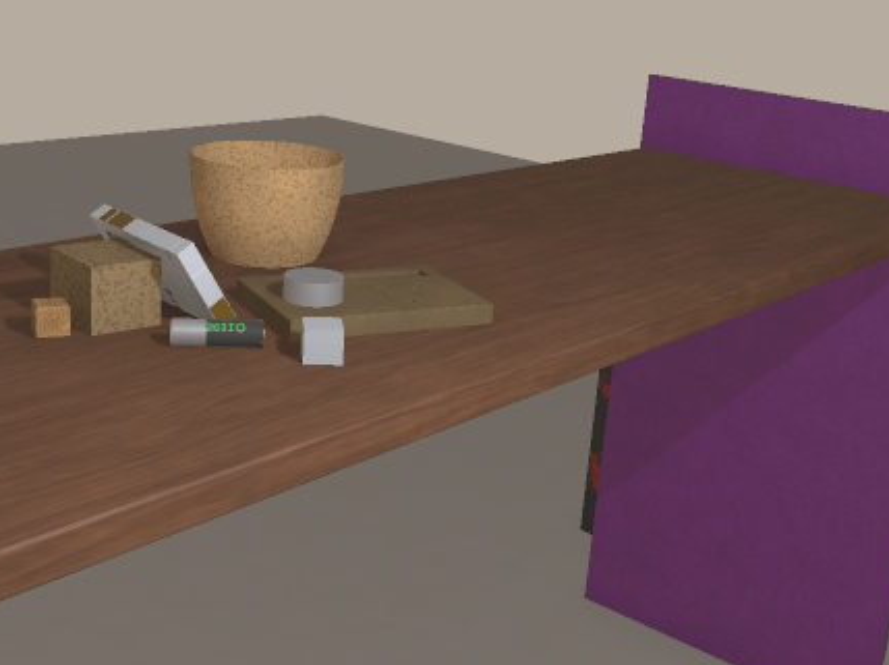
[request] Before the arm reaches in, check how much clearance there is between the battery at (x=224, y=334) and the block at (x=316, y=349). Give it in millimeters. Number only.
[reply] 29
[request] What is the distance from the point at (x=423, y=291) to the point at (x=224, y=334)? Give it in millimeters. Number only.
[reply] 207
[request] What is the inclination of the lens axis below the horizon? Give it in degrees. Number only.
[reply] 18
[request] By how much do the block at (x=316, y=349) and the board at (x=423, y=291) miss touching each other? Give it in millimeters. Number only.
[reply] 20
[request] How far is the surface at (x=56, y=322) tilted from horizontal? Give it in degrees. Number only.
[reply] 90
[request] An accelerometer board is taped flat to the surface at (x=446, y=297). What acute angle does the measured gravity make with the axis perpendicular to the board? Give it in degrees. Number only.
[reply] 1
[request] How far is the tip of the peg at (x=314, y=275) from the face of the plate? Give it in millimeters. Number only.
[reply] 20
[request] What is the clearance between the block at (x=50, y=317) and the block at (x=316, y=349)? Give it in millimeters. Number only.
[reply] 175
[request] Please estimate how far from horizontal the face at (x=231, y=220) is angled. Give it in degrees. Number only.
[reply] 77
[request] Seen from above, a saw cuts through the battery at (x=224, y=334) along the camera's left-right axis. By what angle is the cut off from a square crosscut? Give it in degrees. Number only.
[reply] 80
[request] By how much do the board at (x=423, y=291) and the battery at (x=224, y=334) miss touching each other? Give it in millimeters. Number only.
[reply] 21
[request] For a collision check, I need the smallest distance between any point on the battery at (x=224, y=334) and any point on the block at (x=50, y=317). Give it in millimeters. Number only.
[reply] 75
